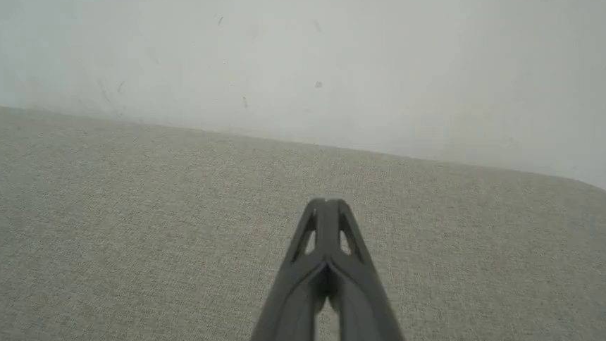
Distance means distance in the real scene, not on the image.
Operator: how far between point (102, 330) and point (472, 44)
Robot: 51.8 cm
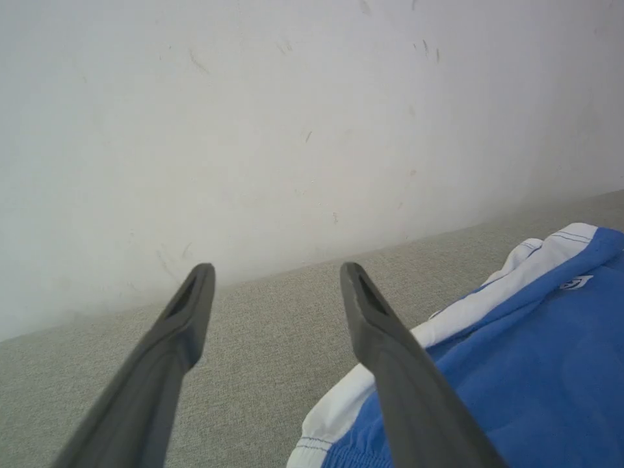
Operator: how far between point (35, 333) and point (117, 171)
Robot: 21.0 cm
